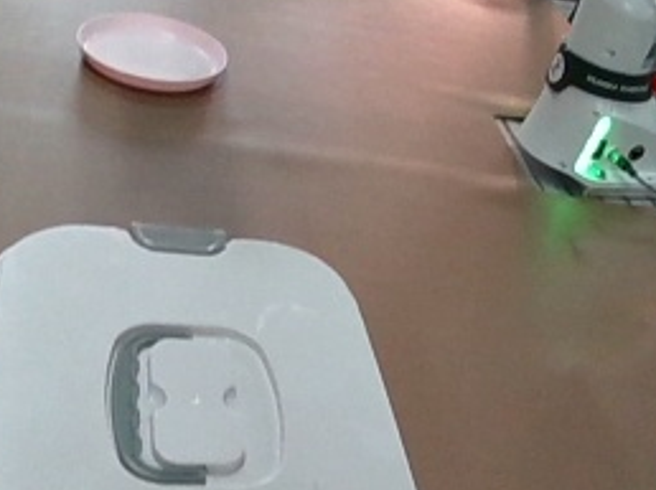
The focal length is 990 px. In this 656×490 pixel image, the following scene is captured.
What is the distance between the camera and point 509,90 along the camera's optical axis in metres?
1.452

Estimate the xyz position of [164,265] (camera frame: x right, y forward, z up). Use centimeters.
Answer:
(-10.5, 63.5, -1.3)

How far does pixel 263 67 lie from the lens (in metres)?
1.312

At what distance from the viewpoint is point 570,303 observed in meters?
1.012

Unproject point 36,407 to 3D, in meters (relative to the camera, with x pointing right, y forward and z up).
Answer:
(-0.151, 0.509, -0.084)

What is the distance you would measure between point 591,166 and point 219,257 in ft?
2.298

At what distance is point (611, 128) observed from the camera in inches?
47.50

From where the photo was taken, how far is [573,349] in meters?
0.943

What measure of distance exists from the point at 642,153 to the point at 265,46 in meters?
0.525

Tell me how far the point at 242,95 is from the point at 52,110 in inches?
9.71

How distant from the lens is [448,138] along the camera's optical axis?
1.270 m

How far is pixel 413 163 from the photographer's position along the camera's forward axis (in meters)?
1.182

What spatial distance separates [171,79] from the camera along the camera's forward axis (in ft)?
3.842

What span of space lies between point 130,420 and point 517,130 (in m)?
0.923

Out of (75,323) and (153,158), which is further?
(153,158)

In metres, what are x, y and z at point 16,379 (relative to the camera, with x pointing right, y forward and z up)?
(-0.165, 0.521, -0.071)

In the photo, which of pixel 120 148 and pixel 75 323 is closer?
pixel 75 323

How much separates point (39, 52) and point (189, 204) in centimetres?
34.2

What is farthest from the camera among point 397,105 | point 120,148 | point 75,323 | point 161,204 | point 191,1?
point 191,1

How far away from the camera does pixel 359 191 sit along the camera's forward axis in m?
1.098

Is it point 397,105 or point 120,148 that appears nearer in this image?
point 120,148

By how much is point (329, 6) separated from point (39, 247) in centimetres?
104.1

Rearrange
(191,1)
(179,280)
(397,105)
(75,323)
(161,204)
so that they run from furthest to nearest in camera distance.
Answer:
1. (191,1)
2. (397,105)
3. (161,204)
4. (179,280)
5. (75,323)
